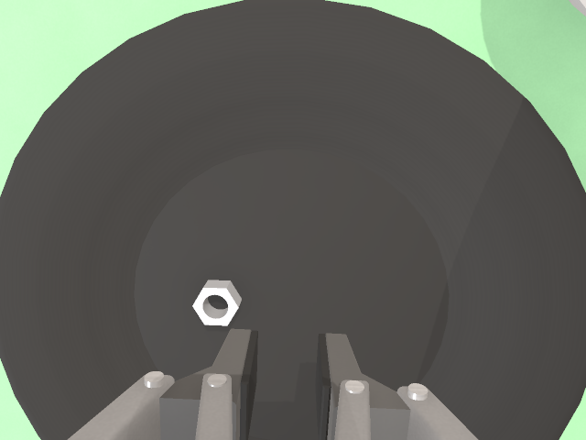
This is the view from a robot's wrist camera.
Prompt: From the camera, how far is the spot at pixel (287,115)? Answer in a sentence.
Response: The spot at pixel (287,115) sits about 163 mm away.

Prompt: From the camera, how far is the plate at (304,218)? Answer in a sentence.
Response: The plate at (304,218) sits about 176 mm away.

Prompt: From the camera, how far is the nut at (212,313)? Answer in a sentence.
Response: The nut at (212,313) sits about 183 mm away.

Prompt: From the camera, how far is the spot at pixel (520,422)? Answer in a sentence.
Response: The spot at pixel (520,422) sits about 176 mm away.

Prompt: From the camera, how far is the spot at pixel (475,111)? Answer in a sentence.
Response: The spot at pixel (475,111) sits about 149 mm away.

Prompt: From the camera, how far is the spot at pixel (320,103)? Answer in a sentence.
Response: The spot at pixel (320,103) sits about 159 mm away.

